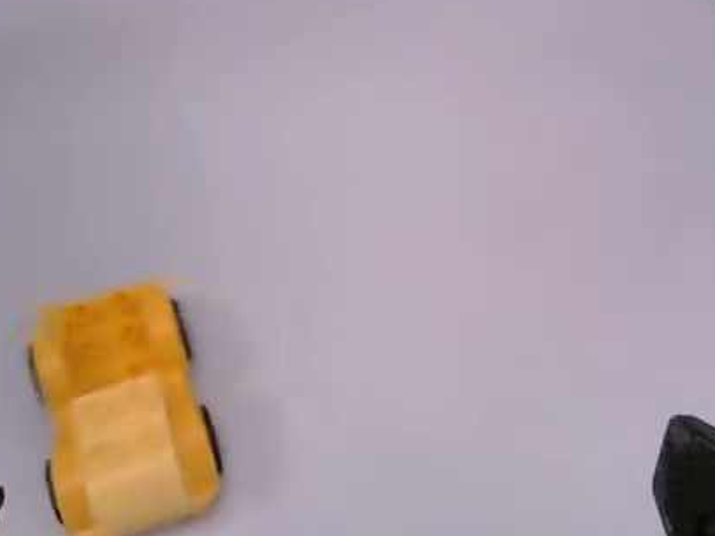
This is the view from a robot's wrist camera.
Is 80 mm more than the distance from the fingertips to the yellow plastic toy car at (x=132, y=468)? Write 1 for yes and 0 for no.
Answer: 0
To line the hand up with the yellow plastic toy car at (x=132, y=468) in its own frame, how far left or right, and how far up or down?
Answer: 66 mm left and 111 mm down
